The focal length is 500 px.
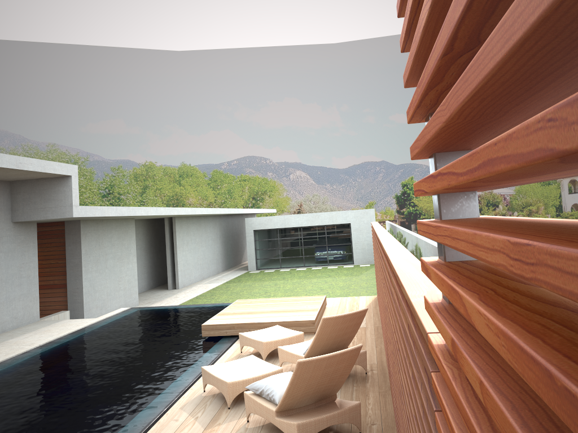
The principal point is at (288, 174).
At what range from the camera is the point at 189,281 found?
71.6ft

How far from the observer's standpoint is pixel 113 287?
1532 centimetres

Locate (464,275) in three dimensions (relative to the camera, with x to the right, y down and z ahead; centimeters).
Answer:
(28, 16, 80)

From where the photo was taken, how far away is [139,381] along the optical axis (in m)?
6.58

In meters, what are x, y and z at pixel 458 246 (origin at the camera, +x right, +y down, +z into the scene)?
(0.22, 0.09, 0.65)

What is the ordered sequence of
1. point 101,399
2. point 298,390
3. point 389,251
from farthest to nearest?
point 101,399, point 298,390, point 389,251

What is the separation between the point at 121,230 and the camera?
635 inches

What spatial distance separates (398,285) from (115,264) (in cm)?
1459

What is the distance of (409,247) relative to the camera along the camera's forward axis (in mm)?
18569

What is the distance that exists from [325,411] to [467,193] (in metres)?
4.07

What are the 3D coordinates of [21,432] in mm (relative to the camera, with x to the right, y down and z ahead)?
(-2776, 2683, 5181)

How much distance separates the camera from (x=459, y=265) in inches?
37.0

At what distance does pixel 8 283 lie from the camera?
10889 millimetres

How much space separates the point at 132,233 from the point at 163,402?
11.8 meters

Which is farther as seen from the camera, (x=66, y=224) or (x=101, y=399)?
(x=66, y=224)

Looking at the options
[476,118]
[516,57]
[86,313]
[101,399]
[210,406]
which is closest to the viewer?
[516,57]

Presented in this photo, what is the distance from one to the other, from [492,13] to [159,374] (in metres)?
7.26

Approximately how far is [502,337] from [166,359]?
7.88 meters

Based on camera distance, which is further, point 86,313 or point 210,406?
point 86,313

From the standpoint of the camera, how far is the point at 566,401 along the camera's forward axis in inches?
12.5

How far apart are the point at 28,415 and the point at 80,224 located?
8768 millimetres

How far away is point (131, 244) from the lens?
16699mm
